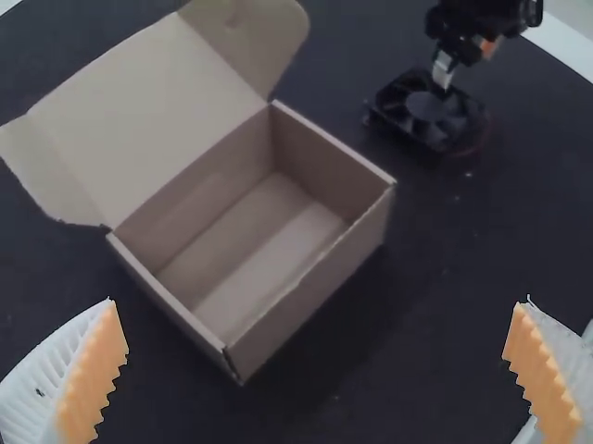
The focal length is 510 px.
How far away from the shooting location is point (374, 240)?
0.42 m

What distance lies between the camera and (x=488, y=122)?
1.722ft

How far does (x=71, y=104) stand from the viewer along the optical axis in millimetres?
352

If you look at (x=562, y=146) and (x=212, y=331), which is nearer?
(x=212, y=331)

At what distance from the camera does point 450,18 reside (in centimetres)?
38.9

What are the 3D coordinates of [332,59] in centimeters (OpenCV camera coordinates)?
(1.5, -20.1, 57.1)

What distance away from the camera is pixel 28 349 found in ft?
1.24

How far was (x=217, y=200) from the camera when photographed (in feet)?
1.43

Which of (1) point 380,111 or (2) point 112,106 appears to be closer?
(2) point 112,106

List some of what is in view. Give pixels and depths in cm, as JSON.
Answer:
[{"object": "open cardboard box", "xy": [260, 251], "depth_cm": 43.6}, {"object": "black cooling fan", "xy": [428, 108], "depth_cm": 49.0}]

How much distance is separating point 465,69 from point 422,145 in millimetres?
164

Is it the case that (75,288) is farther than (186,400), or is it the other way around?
(75,288)

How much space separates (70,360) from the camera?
0.10 meters

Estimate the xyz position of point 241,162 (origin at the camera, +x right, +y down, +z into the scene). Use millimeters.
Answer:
(-67, -59, 431)

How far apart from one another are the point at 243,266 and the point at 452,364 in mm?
192

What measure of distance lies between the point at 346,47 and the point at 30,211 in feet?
1.35

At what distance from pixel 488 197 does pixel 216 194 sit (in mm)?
256

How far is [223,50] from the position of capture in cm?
40.0
